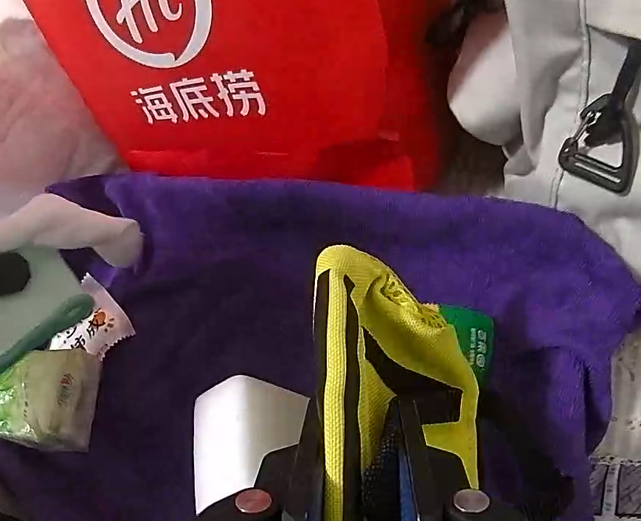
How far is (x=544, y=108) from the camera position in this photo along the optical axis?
172 mm

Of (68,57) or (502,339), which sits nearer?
(502,339)

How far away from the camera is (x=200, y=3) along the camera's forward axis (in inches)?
7.08

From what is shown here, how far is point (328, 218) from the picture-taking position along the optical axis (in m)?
0.238

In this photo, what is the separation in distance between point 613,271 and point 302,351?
145 mm

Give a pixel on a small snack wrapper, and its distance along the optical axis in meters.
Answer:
[99, 328], 0.253 meters

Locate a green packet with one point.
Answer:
(46, 400)

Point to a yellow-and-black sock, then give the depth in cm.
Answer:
[390, 356], 12.8 cm

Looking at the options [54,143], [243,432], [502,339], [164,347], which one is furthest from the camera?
[54,143]

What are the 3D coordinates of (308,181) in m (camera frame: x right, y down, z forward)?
(-0.007, -0.043, 0.243)

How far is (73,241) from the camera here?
20.3cm

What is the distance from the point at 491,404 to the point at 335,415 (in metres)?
0.080

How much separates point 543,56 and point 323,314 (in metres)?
0.140

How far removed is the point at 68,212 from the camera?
201mm

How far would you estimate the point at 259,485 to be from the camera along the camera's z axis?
0.283 ft

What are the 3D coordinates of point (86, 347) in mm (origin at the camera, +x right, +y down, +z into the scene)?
(-144, 49, 247)

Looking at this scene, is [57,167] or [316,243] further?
[57,167]

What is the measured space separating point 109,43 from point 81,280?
0.163m

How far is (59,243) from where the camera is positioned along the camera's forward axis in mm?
199

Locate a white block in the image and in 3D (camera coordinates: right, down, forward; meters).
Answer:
[234, 437], at (-0.028, 0.056, 0.137)

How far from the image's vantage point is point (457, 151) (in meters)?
0.271
